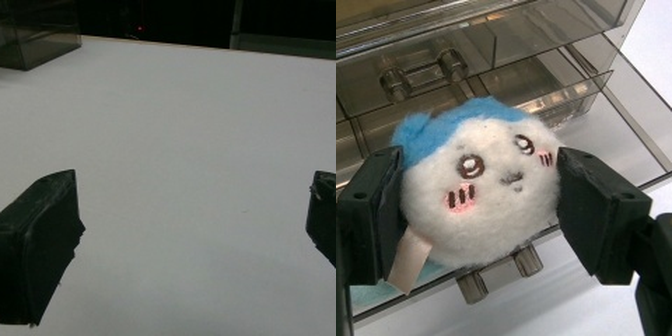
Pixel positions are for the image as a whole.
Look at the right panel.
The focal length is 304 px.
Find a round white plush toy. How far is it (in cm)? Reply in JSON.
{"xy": [482, 189], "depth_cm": 7.8}
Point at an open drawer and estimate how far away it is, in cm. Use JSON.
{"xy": [647, 133], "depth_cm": 16.0}
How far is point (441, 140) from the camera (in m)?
0.083
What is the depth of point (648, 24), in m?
0.266
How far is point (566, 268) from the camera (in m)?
0.165
